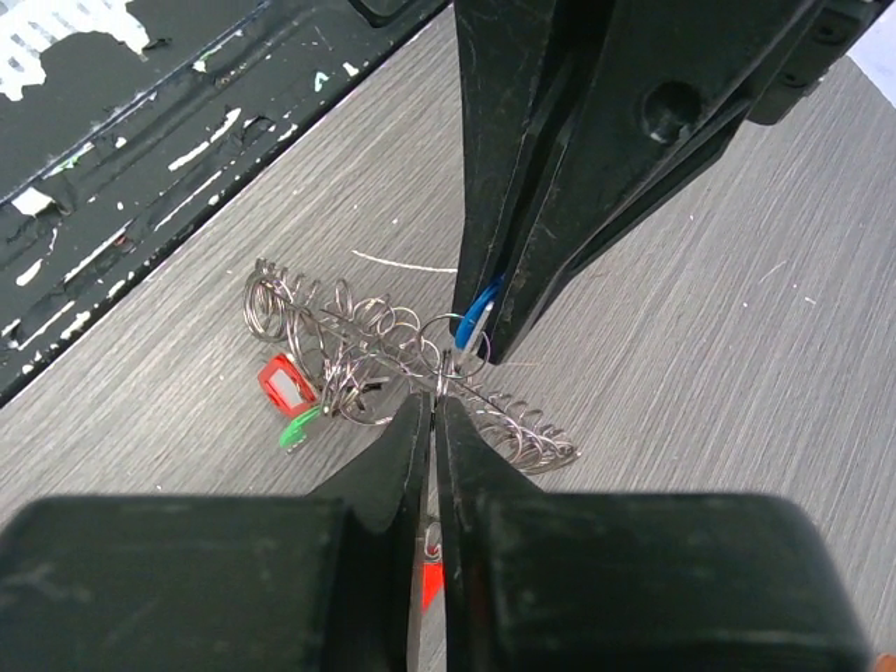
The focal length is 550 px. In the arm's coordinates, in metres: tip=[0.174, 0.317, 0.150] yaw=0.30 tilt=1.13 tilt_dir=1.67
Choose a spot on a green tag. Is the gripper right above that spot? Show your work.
Green tag: pixel (294, 431)
Where the gripper would land: (331, 433)
Offset right in the picture: about -0.019 m
Offset up in the picture: about 0.001 m
Picture right, in the arm's axes = (cos(yaw), sin(yaw)) = (cos(0.30), sin(0.30)) = (0.955, 0.296)
Picture up, in the arm's axes = (-sin(yaw), cos(yaw)) = (-0.296, 0.955)
Move = offset right * picture right + offset up * picture up = -0.019 * (0.955, 0.296) + 0.001 * (-0.296, 0.955) = (-0.018, -0.005) m
Goal = tip + move = (0.174, 0.317) + (-0.018, -0.005) = (0.156, 0.312) m
Length of the move = sqrt((-0.018)^2 + (-0.005)^2) = 0.019 m
Lined up (within 0.02 m)? 0.019 < 0.02, so yes
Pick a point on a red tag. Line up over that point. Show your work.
Red tag: pixel (284, 381)
Where the gripper would land: (331, 433)
Offset right in the picture: about -0.025 m
Offset up in the picture: about 0.023 m
Picture right, in the arm's axes = (cos(yaw), sin(yaw)) = (cos(0.30), sin(0.30)) = (0.955, 0.296)
Picture up, in the arm's axes = (-sin(yaw), cos(yaw)) = (-0.296, 0.955)
Move = offset right * picture right + offset up * picture up = -0.025 * (0.955, 0.296) + 0.023 * (-0.296, 0.955) = (-0.031, 0.015) m
Goal = tip + move = (0.174, 0.317) + (-0.031, 0.015) = (0.143, 0.332) m
Length of the move = sqrt((-0.031)^2 + 0.015^2) = 0.034 m
Lined up to begin with (within 0.02 m)? 0.034 >= 0.02, so no
